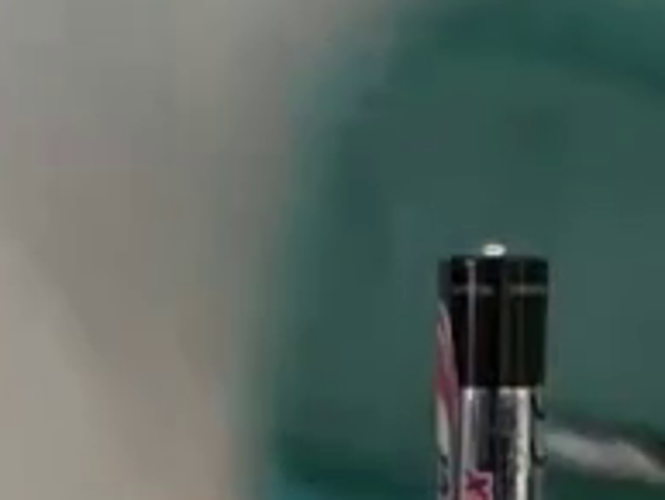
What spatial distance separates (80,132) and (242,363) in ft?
0.17

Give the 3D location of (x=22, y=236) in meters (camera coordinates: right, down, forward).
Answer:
(-0.057, -0.002, 0.207)

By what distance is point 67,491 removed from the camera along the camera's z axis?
0.22 m

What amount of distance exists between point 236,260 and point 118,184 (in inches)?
1.03

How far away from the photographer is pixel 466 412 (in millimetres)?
94

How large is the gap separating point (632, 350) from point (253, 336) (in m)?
0.08

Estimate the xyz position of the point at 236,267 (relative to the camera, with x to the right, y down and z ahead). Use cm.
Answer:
(-1.9, 0.4, 21.7)

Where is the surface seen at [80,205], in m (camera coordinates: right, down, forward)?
(-0.046, -0.008, 0.209)

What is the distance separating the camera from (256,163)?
0.21m

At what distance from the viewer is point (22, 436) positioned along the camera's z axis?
0.21 meters

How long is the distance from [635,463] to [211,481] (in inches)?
3.53

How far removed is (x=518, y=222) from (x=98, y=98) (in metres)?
0.09

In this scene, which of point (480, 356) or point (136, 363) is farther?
point (136, 363)

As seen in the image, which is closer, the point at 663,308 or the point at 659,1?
the point at 659,1

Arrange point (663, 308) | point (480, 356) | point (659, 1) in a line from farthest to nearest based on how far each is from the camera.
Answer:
1. point (663, 308)
2. point (659, 1)
3. point (480, 356)

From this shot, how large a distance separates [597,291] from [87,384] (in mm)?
105

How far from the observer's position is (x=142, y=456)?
219 mm

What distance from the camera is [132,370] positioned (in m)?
0.22

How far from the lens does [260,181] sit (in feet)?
0.71

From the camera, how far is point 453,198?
223 millimetres

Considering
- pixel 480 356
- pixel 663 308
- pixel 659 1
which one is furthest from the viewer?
pixel 663 308

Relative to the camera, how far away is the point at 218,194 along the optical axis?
21.4 cm
